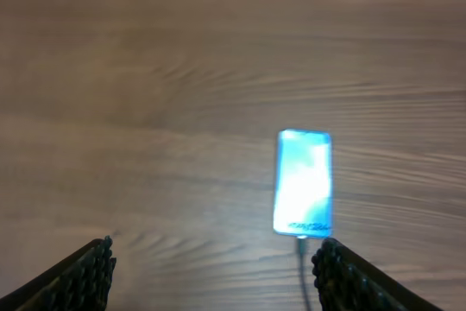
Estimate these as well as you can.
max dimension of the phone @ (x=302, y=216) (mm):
159
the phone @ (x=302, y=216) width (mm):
81
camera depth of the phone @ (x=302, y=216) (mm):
396
